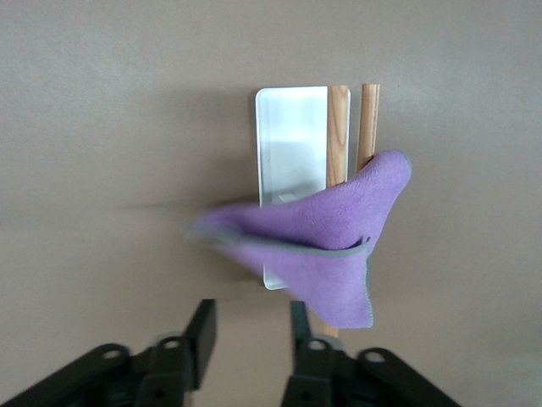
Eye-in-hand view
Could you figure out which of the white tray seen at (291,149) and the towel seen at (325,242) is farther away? The white tray is the more distant one.
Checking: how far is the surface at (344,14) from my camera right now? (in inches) It's about 13.5 in away.
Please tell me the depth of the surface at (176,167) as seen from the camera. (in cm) About 34.9 cm.
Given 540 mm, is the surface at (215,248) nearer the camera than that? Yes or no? Yes.
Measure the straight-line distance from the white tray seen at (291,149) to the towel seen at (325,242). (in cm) It comes to 14.3 cm.
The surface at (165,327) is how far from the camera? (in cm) Estimated at 40.5 cm.
